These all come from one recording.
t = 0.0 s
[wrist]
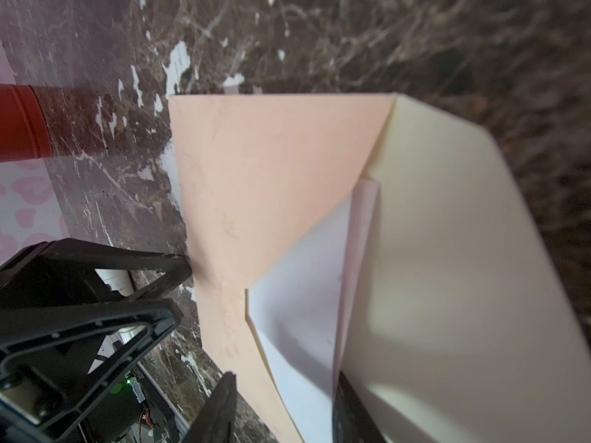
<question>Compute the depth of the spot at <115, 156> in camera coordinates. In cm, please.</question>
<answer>18.6 cm.</answer>
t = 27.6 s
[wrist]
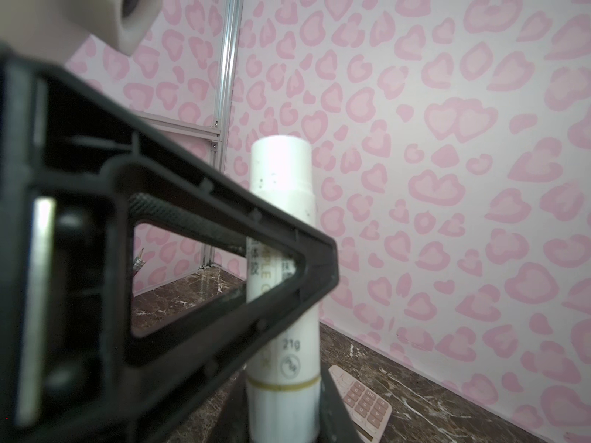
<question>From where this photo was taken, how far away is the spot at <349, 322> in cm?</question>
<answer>65.3 cm.</answer>
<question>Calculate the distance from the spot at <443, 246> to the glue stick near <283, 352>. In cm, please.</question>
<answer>56.6 cm.</answer>
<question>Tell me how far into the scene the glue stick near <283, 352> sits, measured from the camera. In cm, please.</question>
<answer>7.4 cm.</answer>
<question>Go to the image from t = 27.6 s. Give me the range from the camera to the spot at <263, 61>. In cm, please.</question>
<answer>69.4 cm.</answer>
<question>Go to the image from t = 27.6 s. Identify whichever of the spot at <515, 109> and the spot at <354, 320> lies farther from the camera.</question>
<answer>The spot at <354, 320>.</answer>
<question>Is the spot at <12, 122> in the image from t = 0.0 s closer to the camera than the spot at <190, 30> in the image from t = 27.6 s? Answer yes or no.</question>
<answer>Yes.</answer>
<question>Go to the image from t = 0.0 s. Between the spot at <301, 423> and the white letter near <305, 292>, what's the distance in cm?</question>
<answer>6.9 cm.</answer>
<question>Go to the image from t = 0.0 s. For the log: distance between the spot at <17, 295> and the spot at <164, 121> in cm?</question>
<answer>11.0 cm.</answer>
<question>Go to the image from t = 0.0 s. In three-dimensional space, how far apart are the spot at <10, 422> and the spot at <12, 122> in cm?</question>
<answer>35.5 cm.</answer>
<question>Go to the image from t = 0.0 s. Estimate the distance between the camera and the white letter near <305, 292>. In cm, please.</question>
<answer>9.0 cm.</answer>
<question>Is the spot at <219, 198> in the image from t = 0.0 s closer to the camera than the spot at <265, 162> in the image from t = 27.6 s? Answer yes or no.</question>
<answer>No.</answer>
